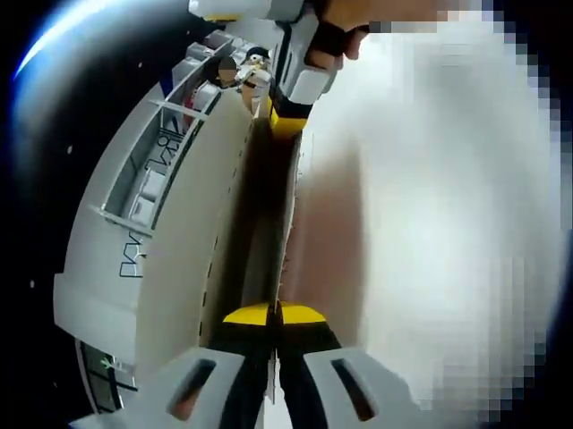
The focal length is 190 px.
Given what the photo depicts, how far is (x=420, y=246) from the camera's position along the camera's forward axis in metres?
0.098

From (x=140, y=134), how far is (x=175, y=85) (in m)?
1.765

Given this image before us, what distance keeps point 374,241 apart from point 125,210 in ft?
8.293

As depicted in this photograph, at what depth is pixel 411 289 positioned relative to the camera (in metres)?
0.094

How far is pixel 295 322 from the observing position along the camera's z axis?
0.082 metres

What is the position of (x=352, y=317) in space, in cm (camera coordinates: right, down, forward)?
(5.7, 7.9, 12.5)

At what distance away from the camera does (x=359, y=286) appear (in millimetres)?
132

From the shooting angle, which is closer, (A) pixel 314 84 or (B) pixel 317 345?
(B) pixel 317 345

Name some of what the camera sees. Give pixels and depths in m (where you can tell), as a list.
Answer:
- shelves (157, 179): 1.629 m
- coffee pouch (269, 222)

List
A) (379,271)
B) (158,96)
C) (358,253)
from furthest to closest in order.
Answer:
(158,96) > (358,253) > (379,271)

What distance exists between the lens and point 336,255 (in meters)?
0.166

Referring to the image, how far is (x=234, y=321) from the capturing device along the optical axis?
0.083 m

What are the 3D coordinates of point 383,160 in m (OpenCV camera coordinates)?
(0.092, -0.051, 0.145)

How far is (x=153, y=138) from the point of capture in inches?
77.89

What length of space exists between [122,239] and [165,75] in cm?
303.7

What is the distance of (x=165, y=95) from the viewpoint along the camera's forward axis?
7.528 feet

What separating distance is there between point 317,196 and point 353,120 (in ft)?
0.352

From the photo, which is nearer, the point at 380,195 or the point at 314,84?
the point at 314,84
